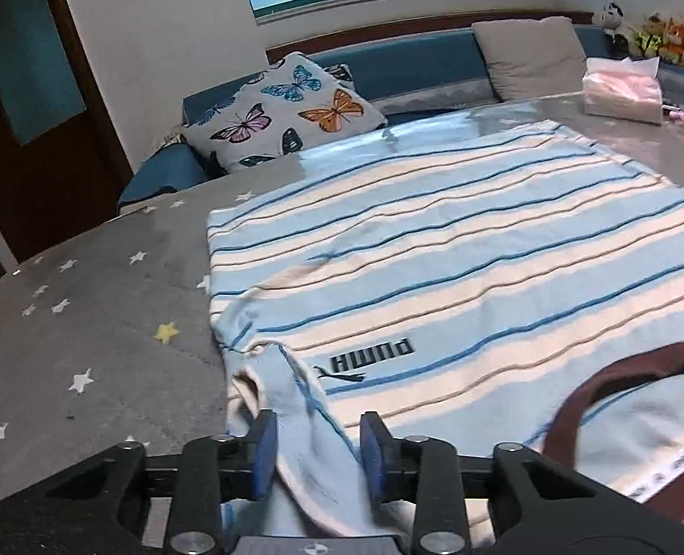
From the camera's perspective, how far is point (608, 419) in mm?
151

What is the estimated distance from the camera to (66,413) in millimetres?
238

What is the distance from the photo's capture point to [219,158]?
1456 mm

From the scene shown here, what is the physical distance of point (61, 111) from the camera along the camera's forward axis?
1.846m

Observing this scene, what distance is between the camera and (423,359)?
216 millimetres

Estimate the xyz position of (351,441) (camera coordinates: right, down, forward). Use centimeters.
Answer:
(0.4, 6.6, 16.6)

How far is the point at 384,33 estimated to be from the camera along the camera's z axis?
1.962 meters

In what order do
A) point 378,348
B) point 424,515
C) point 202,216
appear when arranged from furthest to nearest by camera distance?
point 202,216
point 378,348
point 424,515

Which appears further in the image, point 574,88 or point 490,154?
point 574,88

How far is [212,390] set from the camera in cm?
23.2

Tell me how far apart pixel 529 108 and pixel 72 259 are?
2.226ft

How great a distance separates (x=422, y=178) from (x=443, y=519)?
0.366 metres

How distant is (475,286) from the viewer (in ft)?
0.840

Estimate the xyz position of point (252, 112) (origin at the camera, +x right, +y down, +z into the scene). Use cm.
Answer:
(-31.8, -61.2, 147.0)

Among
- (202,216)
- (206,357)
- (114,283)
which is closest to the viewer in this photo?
(206,357)

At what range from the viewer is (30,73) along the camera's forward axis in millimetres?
1696

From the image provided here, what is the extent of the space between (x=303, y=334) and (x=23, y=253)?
2.413 meters

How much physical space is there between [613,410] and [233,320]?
0.724ft

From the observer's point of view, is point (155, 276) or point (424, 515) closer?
point (424, 515)

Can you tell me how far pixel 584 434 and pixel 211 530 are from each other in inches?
6.08

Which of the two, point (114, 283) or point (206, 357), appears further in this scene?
point (114, 283)

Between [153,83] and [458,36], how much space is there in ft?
4.631

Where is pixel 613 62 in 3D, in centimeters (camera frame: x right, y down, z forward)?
(38.9, -31.6, 46.5)
